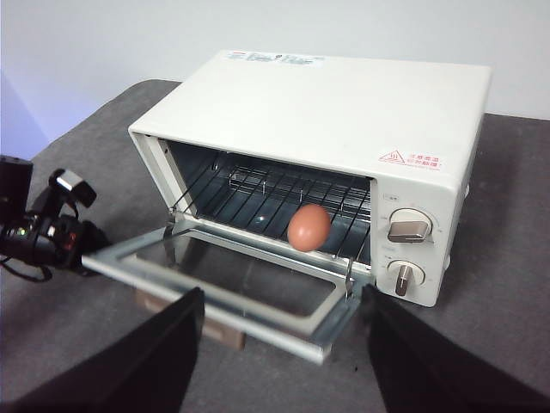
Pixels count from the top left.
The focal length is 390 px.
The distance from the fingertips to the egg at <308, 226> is 303mm.
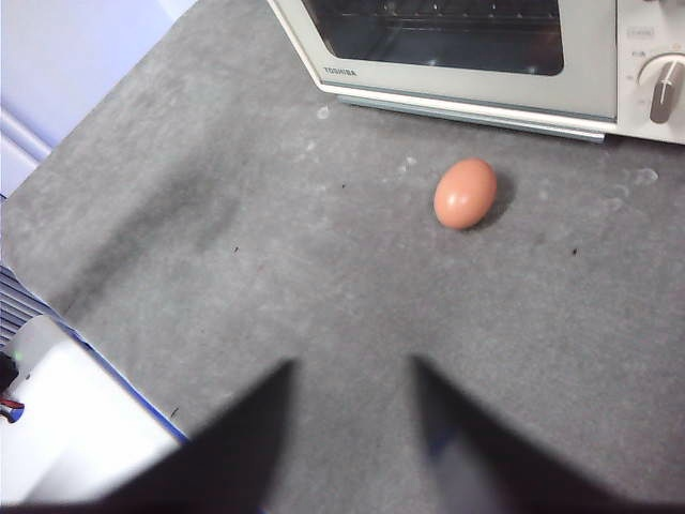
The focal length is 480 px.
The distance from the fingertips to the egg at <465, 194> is 253mm.
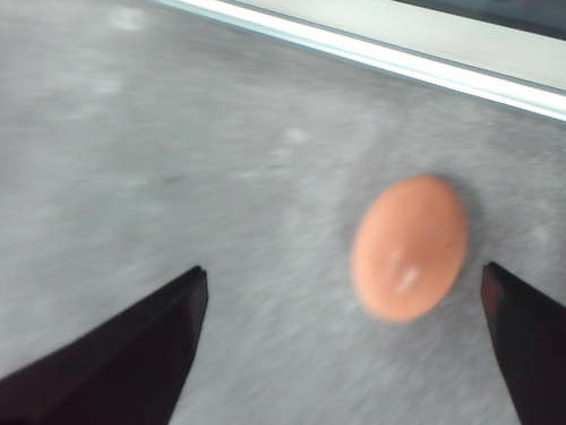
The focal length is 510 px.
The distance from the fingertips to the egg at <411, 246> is 71mm.
